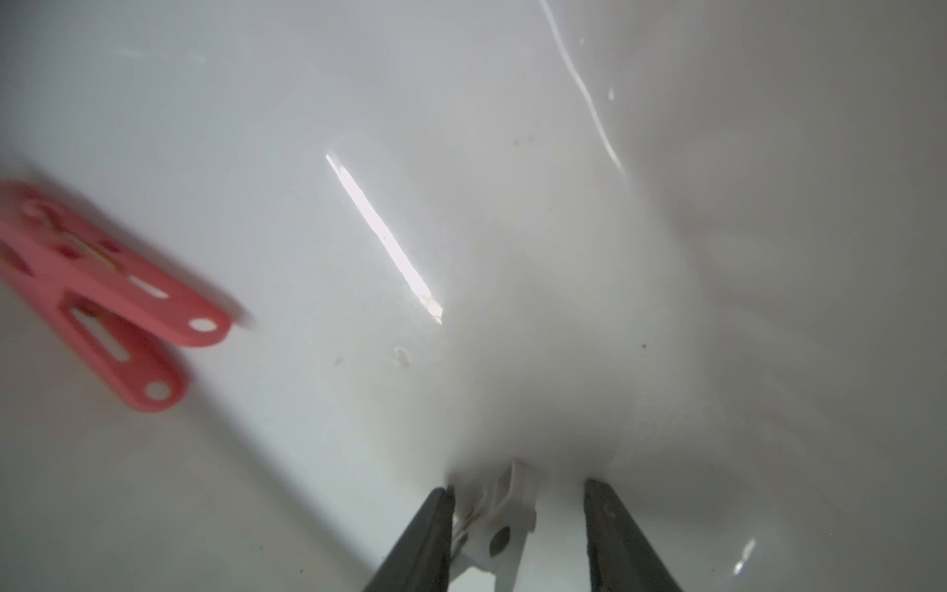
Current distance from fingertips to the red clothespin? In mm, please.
108 millimetres
